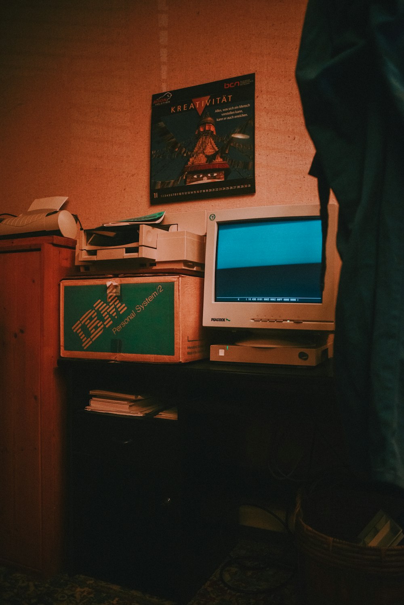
The wall poster calendar at (203, 141) and the beige printer at (144, 245) sit about 2 ft from each other.
The distance between the lens and the ibm cardboard box is 6 ft.
For the beige printer at (144, 245) versus the wall poster calendar, the deeper object is the wall poster calendar.
Seen from the camera, the crt computer monitor lies at a depth of 5 ft.
The distance from the camera to the spot at (55, 16) is 8 ft.
Between the spot at (63, 110) and the spot at (17, 289), the one that lies farther from the camera is the spot at (63, 110).
